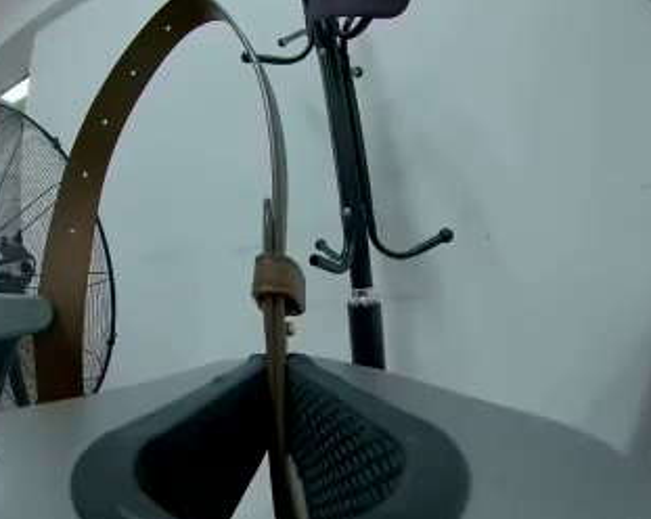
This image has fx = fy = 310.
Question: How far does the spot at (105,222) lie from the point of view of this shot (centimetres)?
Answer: 84.8

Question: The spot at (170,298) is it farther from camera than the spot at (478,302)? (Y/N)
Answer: Y

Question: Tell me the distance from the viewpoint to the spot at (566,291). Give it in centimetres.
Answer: 68.1

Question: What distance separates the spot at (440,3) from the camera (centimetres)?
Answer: 64.6

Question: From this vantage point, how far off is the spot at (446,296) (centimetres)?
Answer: 72.4

